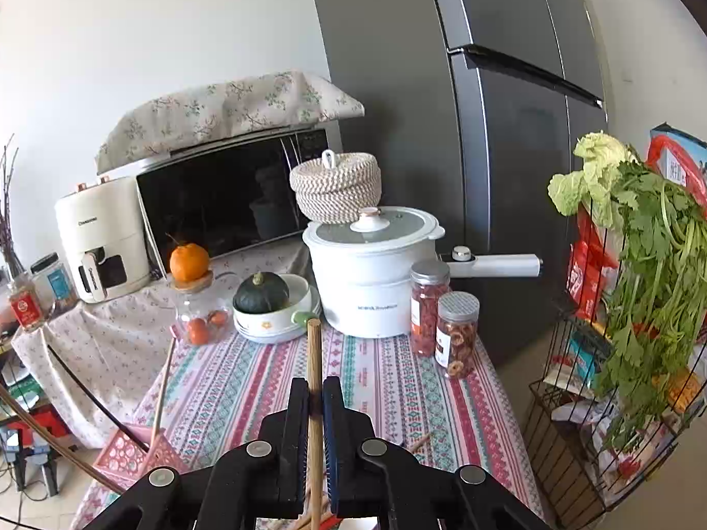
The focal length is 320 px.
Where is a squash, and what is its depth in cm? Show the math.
Position in the image: (264, 293)
Edges: (236, 292), (289, 292)
Apparent size = 289 − 236 = 53 px
Actual size ≈ 9.8 cm
Distance = focal length × actual size ÷ apparent size = 320 × 9.8 ÷ 53 = 59.2 cm
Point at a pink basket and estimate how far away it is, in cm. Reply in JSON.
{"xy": [122, 460], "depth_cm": 29.9}
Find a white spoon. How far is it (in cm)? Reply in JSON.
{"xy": [356, 527], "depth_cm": 26.9}
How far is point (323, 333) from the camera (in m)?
0.585
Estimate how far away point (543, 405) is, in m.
0.440
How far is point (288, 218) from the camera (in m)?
0.731
